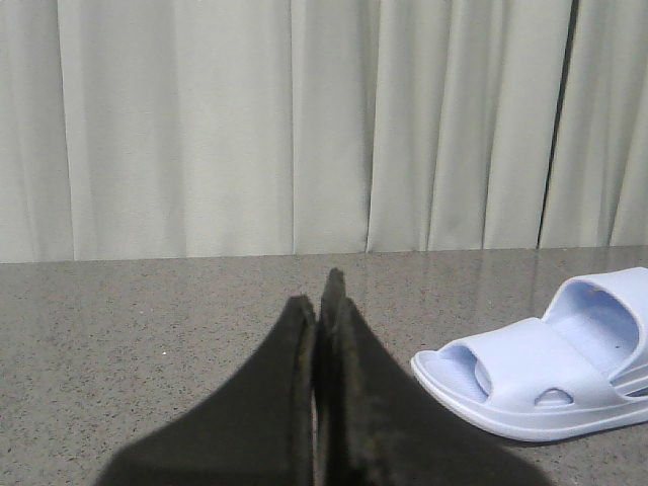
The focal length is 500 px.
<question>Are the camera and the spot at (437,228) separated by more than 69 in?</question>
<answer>nope</answer>
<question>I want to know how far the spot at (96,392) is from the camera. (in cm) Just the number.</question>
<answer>42.6</answer>
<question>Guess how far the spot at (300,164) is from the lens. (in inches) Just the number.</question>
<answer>28.8</answer>
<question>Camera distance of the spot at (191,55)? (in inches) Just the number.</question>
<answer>26.7</answer>
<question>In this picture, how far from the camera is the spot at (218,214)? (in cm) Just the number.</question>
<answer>74.6</answer>
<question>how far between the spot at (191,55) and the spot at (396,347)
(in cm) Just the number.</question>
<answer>46.9</answer>
